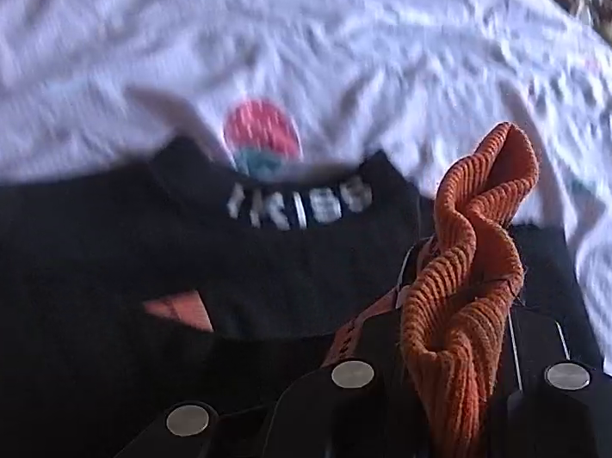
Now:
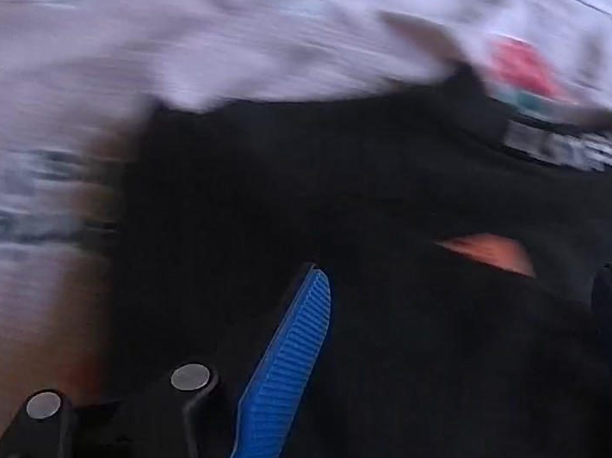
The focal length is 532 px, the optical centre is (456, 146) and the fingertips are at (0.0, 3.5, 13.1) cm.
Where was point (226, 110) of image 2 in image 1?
out of view
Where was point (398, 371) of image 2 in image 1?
[92, 415]
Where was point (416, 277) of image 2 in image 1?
[113, 337]
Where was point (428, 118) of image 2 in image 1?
[150, 188]
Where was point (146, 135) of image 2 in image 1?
out of view
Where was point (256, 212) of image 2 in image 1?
out of view
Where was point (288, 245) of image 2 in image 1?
[15, 312]
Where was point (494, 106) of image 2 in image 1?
[215, 172]
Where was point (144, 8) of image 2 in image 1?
out of view
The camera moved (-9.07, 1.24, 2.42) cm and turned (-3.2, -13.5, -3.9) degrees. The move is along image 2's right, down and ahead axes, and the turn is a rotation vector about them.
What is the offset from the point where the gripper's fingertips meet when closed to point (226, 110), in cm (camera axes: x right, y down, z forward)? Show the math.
In image 1: out of view, so can't triangulate
Depth by eye ≈ 21.5 cm
Right of the camera ≈ -10.0 cm
Down from the camera ≈ -1.6 cm
From the fingertips = (right, down, depth) - fingertips = (-10.0, -1.6, 21.5) - (0.0, 3.5, 13.1) = (-10.0, -5.1, 8.4) cm
Is that point where the fingertips would close? no
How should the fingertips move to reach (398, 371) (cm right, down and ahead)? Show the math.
In image 1: (92, 415)
Lens distortion: too large to triangulate
Depth by eye ≈ 16.3 cm
Right of the camera ≈ -1.9 cm
Down from the camera ≈ 7.4 cm
From the fingertips = (right, down, depth) - fingertips = (-1.9, 7.4, 16.3) - (0.0, 3.5, 13.1) = (-1.9, 3.9, 3.2) cm
Is that point where the fingertips would close? no
